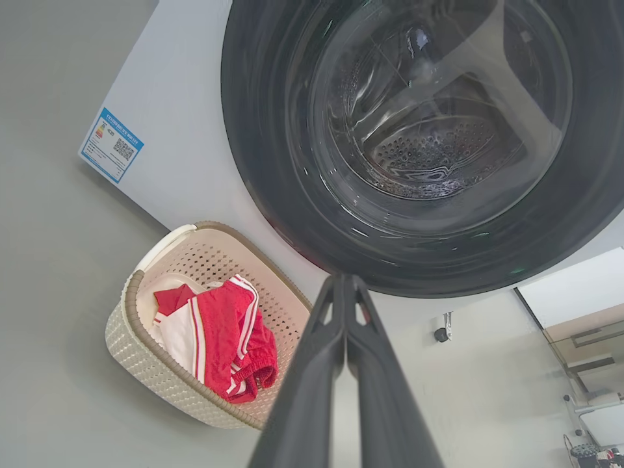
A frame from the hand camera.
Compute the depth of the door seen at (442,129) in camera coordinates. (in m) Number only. 0.370
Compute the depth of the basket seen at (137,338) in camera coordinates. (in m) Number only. 0.317
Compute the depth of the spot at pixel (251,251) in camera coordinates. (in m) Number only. 0.500
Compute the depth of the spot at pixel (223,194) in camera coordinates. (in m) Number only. 0.464
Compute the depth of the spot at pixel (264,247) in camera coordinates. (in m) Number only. 0.508
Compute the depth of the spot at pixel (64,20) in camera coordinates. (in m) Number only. 0.601
